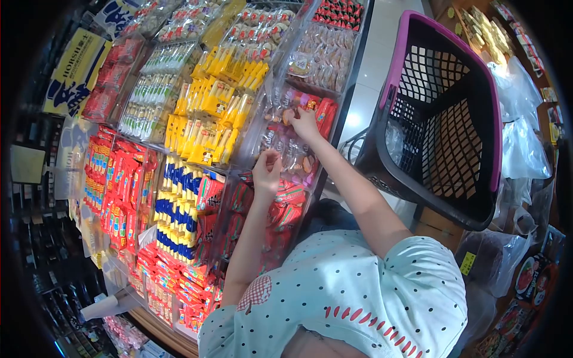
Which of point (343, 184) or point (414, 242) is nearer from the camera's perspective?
point (414, 242)

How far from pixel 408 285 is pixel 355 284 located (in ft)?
0.213

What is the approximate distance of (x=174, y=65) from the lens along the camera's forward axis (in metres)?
0.324

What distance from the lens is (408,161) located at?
68.8 centimetres

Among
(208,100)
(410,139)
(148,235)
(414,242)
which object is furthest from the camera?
(410,139)

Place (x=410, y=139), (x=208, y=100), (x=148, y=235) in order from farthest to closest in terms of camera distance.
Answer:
(x=410, y=139) > (x=148, y=235) > (x=208, y=100)

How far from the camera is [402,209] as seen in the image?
1522 millimetres

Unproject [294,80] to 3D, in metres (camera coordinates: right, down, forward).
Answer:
(0.011, -0.334, 0.512)

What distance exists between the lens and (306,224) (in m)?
0.636

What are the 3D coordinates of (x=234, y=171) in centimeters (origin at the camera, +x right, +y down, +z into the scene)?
(-17.1, -4.7, 54.5)

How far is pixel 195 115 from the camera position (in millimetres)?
362

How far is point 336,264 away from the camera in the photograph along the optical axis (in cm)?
22.1

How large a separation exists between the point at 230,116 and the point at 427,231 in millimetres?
1389

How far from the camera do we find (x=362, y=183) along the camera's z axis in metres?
0.339

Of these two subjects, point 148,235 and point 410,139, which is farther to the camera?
point 410,139

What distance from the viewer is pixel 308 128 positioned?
42.1cm

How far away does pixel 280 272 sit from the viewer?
0.261 m

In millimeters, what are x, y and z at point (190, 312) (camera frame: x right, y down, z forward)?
(-493, 619, 647)

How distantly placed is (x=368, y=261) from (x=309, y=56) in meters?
0.588

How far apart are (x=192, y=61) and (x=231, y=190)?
14.91 inches

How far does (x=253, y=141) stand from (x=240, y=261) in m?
0.341

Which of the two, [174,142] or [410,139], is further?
[410,139]

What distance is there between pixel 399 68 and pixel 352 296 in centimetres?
39.2
